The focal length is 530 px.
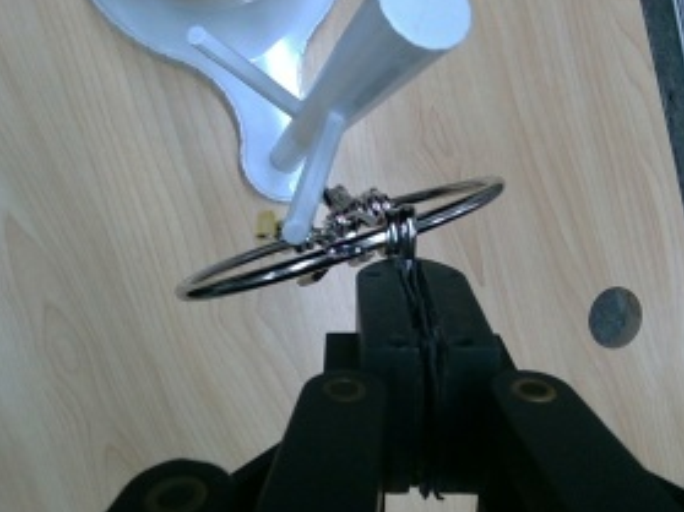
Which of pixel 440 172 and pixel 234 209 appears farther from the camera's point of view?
pixel 440 172

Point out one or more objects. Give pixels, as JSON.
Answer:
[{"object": "key ring", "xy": [339, 243]}]

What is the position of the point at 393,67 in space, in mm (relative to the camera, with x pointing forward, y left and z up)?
(124, -12, 44)

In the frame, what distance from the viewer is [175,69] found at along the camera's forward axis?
1.109ft

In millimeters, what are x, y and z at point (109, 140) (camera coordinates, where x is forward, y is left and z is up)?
(332, 142, 70)

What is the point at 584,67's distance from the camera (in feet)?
1.302

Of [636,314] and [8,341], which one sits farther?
[636,314]

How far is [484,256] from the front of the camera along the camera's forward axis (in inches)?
15.24

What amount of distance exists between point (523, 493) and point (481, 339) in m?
0.025

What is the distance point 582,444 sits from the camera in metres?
0.059

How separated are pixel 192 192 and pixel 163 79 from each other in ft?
0.234

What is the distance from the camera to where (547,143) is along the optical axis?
15.50 inches

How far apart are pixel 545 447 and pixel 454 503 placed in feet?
1.237

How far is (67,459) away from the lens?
334mm

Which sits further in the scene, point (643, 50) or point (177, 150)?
point (643, 50)

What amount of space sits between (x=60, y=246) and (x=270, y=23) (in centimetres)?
18.9

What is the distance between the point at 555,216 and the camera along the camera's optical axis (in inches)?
15.68

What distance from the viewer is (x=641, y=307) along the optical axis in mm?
419
